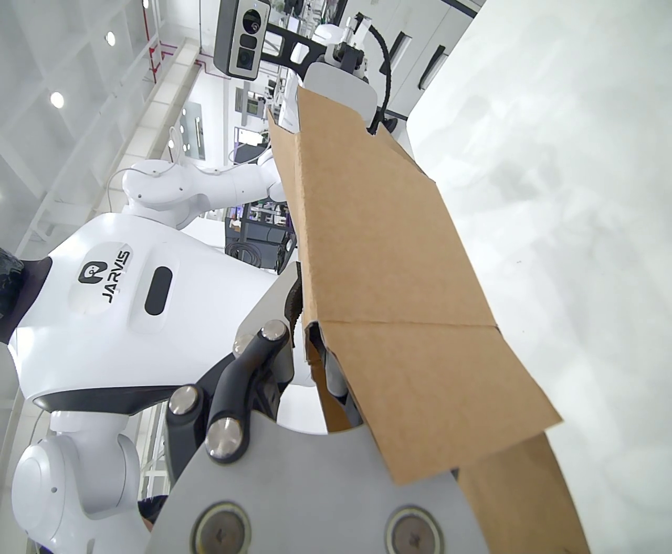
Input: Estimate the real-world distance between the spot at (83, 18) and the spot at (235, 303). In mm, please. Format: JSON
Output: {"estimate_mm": 5509}
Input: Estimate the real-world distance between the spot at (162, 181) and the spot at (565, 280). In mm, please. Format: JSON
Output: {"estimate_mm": 619}
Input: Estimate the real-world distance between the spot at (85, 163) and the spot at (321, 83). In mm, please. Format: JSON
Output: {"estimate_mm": 5196}
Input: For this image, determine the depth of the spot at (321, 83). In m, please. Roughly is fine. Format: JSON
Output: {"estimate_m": 0.22}
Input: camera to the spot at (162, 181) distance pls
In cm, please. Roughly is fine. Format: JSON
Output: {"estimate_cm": 45}
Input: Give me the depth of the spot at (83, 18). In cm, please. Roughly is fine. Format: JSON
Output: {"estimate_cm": 304}
